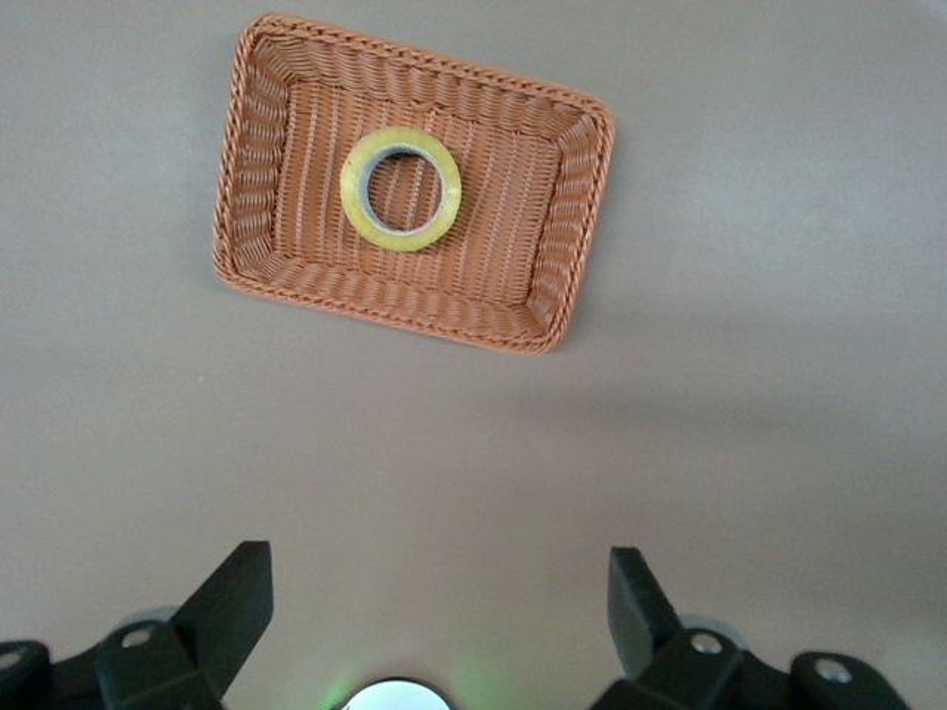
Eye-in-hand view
Give the straight-line distance between the basket at x=416, y=311 and the tool tip. Give it in m. Round it. 0.43 m, roughly.
